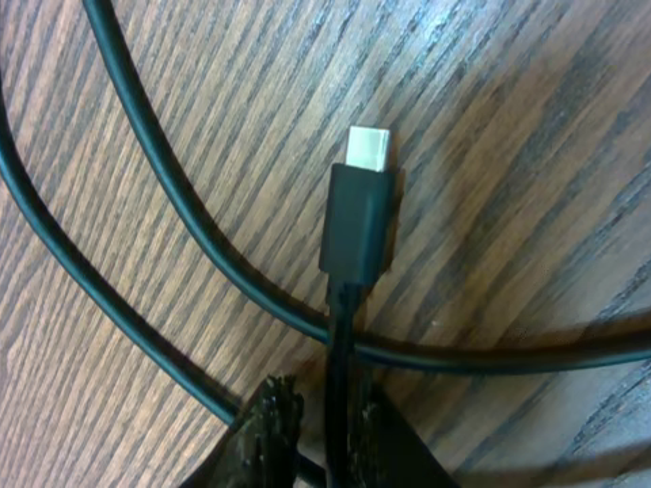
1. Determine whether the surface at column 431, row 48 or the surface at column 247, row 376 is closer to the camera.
surface at column 431, row 48
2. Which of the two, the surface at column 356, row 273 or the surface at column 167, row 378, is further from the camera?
surface at column 167, row 378
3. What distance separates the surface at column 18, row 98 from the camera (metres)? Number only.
0.112
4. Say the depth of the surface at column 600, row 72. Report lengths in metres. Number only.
0.069
